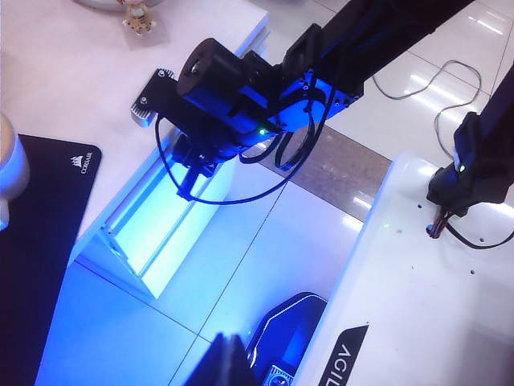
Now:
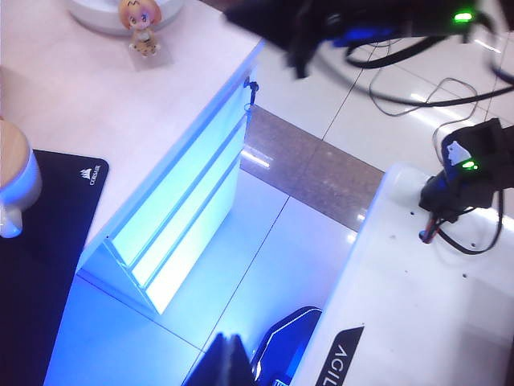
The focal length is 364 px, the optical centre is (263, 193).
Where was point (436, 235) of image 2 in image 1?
[444, 229]
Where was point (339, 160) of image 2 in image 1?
[339, 144]
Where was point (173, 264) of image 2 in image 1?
[170, 251]
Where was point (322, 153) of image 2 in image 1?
[322, 137]
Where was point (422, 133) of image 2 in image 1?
[423, 117]
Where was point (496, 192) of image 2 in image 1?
[510, 186]
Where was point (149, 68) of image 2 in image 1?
[144, 47]
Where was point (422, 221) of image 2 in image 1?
[429, 215]
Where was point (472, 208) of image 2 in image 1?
[482, 202]
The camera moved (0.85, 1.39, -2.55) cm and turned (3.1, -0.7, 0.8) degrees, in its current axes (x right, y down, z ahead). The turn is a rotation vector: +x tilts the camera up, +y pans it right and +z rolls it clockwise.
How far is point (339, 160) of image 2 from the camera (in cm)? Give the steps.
Same point in image 1: (339, 144)
Lens distortion: small
With the camera's turn undone = (339, 144) rotated by (-3.1, 0.7, -0.8) degrees = (343, 163)
Shift in x = 343 - 339 = 4 px, too small to triangulate
Estimated depth ≈ 144.5 cm
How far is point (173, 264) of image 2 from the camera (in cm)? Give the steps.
Same point in image 1: (170, 251)
Lens distortion: small
With the camera's turn undone = (170, 251) rotated by (-3.1, 0.7, -0.8) degrees = (175, 272)
Shift in y = 272 - 264 = 8 px, too small to triangulate
Estimated depth ≈ 88.0 cm
